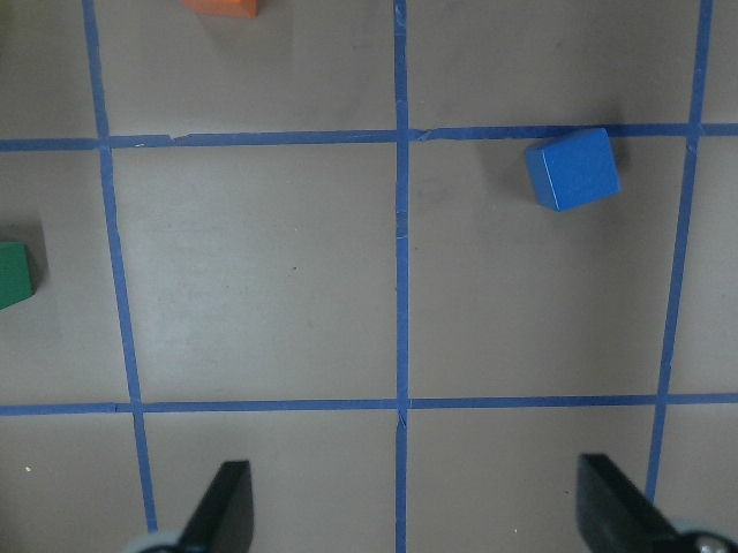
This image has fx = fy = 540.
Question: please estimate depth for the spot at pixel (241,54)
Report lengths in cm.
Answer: 42.5 cm.

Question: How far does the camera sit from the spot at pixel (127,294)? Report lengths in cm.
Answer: 47.2 cm.

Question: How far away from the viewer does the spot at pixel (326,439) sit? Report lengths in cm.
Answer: 50.4 cm.

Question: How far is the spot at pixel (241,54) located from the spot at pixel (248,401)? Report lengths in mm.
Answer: 300 mm.

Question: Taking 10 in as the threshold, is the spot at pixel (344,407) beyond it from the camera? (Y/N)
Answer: Y.

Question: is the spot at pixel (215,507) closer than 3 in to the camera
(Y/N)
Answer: N.

